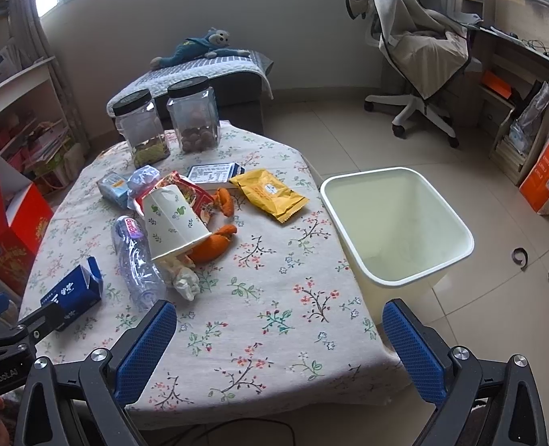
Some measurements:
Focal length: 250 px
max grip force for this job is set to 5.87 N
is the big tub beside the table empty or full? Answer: empty
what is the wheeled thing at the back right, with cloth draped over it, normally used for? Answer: sitting on
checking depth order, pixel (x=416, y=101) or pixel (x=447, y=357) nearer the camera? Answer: pixel (x=447, y=357)
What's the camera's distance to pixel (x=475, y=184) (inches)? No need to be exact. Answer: 32
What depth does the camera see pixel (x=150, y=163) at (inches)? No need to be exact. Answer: 20
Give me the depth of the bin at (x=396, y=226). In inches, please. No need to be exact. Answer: 20
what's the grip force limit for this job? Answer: 5.87 N
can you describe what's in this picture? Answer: a robot gripper's view of a room, with a floral-covered table holding snack packets, jars and other items, next to a pale plastic tub, with a bed and a chair in the background.
